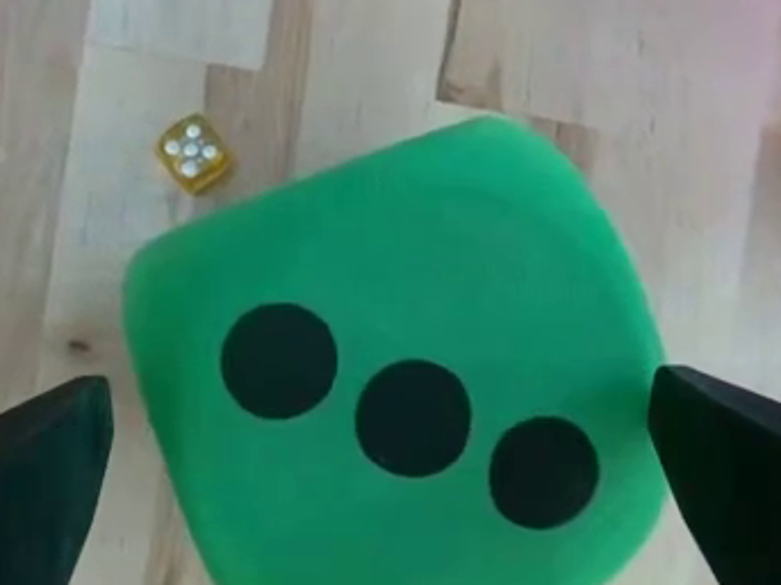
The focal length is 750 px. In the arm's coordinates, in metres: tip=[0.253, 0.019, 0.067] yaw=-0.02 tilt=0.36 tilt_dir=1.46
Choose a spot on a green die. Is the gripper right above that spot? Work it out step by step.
Green die: at (395, 347)
Where the gripper would land: (402, 414)
Offset right in the image ≈ -0.001 m
Offset up in the image ≈ 0.010 m
Image right, in the arm's axes = (cos(yaw), sin(yaw)) = (cos(-0.02), sin(-0.02)) = (1.000, -0.020)
Image up, in the arm's axes = (-sin(yaw), cos(yaw)) = (0.020, 1.000)
Move = offset right × image right + offset up × image up = -0.001 × (1.000, -0.020) + 0.010 × (0.020, 1.000) = (-0.001, 0.010) m
Goal = tip + move = (0.253, 0.019) + (-0.001, 0.010) = (0.252, 0.029) m
Length of the move = √((-0.001)² + 0.010²) = 0.010 m
Lined up (within 0.02 m)? 0.010 < 0.02, so yes
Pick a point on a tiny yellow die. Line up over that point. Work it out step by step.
Tiny yellow die: at (192, 153)
Where the gripper would land: (402, 414)
Offset right in the image ≈ -0.040 m
Offset up in the image ≈ 0.049 m
Image right, in the arm's axes = (cos(yaw), sin(yaw)) = (cos(-0.02), sin(-0.02)) = (1.000, -0.020)
Image up, in the arm's axes = (-sin(yaw), cos(yaw)) = (0.020, 1.000)
Move = offset right × image right + offset up × image up = -0.040 × (1.000, -0.020) + 0.049 × (0.020, 1.000) = (-0.039, 0.050) m
Goal = tip + move = (0.253, 0.019) + (-0.039, 0.050) = (0.214, 0.069) m
Length of the move = √((-0.039)² + 0.050²) = 0.063 m
Already lined up (within 0.02 m)? 0.063 ≥ 0.02, so no
